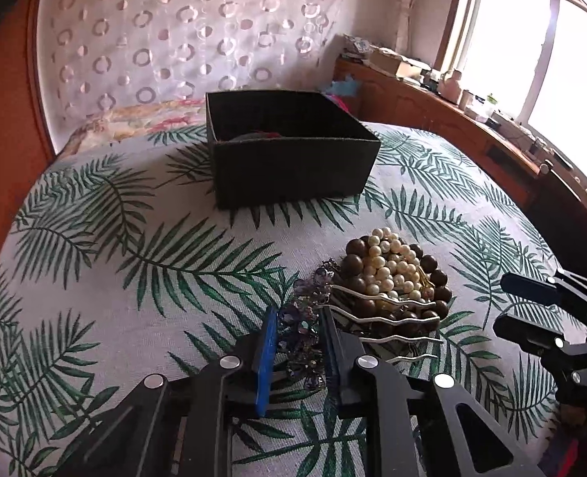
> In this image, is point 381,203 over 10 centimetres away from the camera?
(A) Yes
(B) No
(A) Yes
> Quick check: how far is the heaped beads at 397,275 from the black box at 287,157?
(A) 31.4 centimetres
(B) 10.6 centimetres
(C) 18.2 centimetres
(B) 10.6 centimetres
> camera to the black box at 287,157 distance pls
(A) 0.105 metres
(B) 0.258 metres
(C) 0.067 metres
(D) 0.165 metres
(D) 0.165 metres
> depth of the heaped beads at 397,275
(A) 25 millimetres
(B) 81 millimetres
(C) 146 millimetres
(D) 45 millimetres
(C) 146 millimetres
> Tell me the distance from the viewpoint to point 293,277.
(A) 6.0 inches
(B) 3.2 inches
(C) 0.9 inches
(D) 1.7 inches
(A) 6.0 inches
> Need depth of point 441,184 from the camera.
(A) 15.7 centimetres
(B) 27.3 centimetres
(B) 27.3 centimetres
